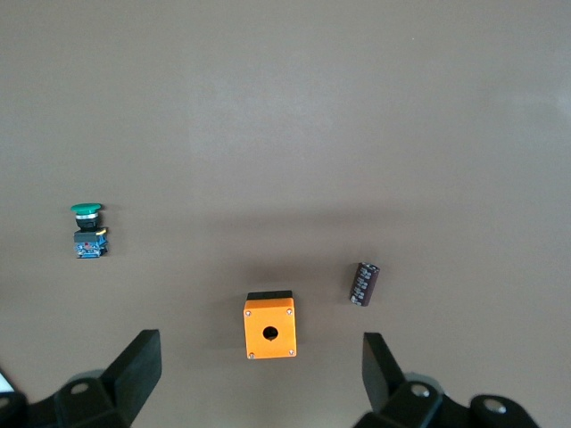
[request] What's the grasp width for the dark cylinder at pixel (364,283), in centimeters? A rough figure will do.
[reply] 3 centimeters
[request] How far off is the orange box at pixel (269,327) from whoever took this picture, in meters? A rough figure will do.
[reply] 0.51 meters
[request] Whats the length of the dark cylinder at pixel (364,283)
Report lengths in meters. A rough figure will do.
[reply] 0.07 meters
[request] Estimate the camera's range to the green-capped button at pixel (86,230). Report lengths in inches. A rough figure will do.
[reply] 20 inches
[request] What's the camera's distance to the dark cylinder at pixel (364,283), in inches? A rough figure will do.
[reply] 21 inches
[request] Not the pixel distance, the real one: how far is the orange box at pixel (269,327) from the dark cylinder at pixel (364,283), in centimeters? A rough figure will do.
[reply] 16 centimeters
